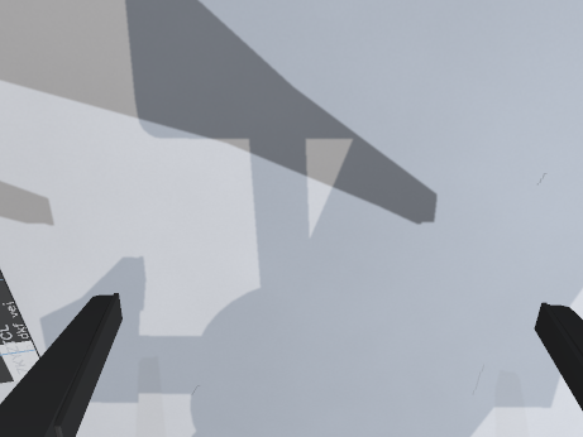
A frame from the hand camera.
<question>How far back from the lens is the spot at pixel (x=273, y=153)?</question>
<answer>Around 5.8 inches.</answer>
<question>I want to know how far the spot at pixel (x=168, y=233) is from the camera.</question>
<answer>Around 6.2 inches.</answer>
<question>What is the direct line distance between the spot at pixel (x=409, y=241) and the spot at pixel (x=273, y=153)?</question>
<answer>Around 1.9 inches.</answer>
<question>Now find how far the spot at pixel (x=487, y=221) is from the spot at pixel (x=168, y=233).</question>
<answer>Around 3.6 inches.</answer>
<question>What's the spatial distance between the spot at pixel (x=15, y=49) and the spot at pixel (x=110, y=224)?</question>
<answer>Around 2.1 inches.</answer>
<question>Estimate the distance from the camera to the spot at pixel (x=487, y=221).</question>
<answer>Around 6.3 inches.</answer>
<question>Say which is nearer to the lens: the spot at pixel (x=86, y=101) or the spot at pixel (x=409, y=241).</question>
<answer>The spot at pixel (x=86, y=101).</answer>
